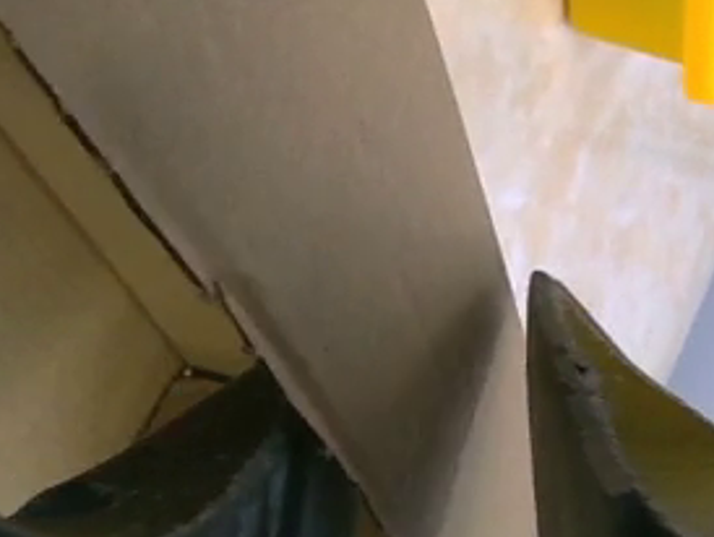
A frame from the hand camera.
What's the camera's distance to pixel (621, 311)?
~535 mm
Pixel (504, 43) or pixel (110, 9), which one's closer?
pixel (110, 9)
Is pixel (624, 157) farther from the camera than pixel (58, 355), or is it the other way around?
pixel (624, 157)
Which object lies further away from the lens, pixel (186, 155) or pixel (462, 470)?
pixel (462, 470)
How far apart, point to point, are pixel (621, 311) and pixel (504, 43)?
~244 mm
